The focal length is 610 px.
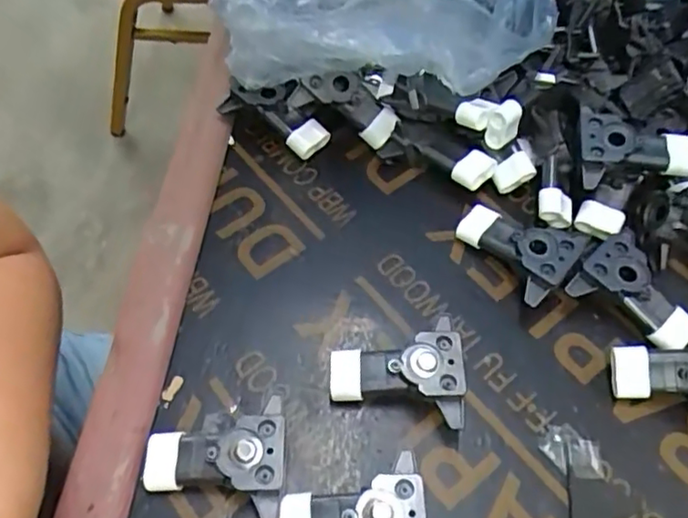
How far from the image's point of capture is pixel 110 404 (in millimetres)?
295

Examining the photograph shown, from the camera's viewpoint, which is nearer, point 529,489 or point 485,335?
point 529,489

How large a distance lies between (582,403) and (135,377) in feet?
0.748

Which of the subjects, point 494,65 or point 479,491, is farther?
point 494,65

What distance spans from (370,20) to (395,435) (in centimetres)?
21.1

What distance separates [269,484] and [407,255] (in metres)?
0.152

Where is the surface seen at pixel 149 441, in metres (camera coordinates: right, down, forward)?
(-0.092, 0.087, 0.288)

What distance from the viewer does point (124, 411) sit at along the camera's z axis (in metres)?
0.294

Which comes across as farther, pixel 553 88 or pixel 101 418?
pixel 553 88

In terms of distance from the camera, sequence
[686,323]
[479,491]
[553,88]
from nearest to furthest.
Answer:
[479,491]
[686,323]
[553,88]

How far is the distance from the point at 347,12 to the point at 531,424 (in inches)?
8.89

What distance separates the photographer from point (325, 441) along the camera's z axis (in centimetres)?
29.8

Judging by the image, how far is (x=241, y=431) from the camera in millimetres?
276

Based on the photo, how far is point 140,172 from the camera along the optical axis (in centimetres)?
135.1

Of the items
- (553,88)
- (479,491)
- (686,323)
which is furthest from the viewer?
(553,88)

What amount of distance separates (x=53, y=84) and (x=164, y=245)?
117.2 centimetres

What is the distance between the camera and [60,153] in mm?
1298

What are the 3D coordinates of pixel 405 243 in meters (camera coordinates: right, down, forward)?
(0.036, -0.009, 0.357)

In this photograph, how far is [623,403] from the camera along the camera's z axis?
31.0 cm

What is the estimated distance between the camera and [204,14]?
124.4 cm

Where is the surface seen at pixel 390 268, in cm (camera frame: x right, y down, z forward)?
(2.7, 0.6, 35.1)

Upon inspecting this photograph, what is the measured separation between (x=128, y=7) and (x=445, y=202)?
0.866m

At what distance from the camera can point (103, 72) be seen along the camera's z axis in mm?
1586
